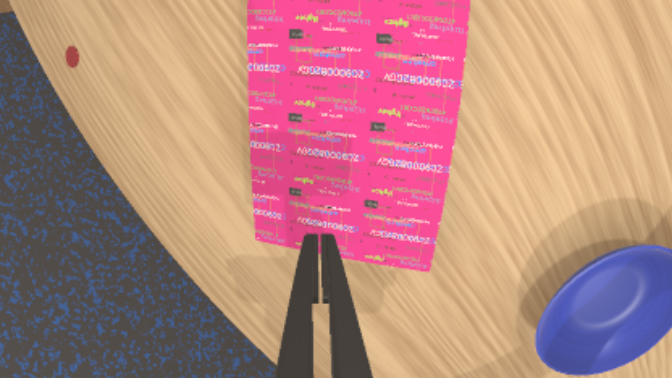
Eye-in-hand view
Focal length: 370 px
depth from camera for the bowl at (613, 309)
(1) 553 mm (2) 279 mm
(2)
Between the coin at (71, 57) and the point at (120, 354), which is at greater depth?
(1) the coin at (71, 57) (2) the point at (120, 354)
(2)
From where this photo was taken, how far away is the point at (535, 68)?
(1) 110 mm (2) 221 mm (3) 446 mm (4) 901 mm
(2)
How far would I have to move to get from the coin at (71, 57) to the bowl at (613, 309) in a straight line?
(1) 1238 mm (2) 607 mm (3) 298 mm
(2)
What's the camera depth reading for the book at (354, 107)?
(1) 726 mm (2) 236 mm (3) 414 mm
(2)
